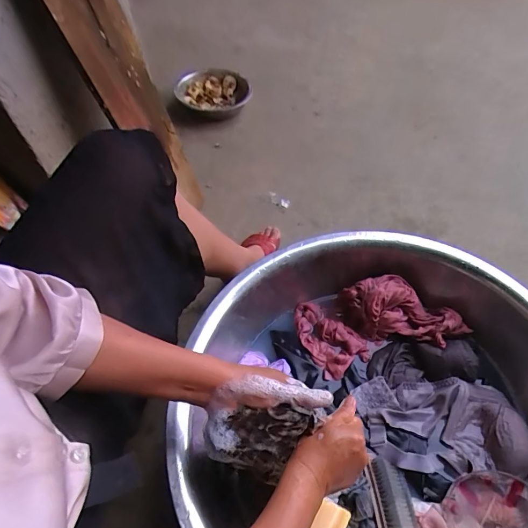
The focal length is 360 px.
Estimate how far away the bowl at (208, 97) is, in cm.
127.1
